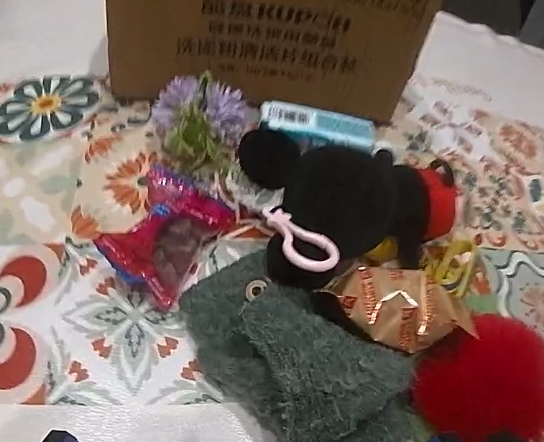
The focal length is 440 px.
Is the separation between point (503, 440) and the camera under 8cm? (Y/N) N
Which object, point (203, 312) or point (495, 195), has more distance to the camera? point (495, 195)
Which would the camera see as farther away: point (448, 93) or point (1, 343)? point (448, 93)
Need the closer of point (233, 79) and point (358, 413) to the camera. point (358, 413)
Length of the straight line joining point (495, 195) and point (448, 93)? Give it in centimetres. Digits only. 15.6
